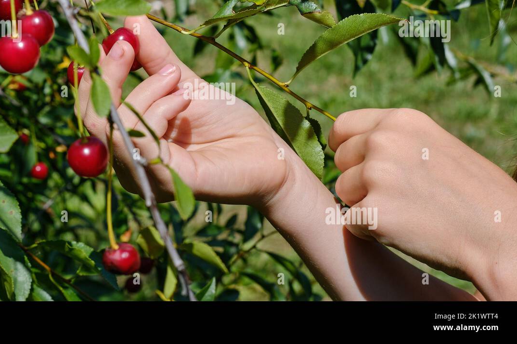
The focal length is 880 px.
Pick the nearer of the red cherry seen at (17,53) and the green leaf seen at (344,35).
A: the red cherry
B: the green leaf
A
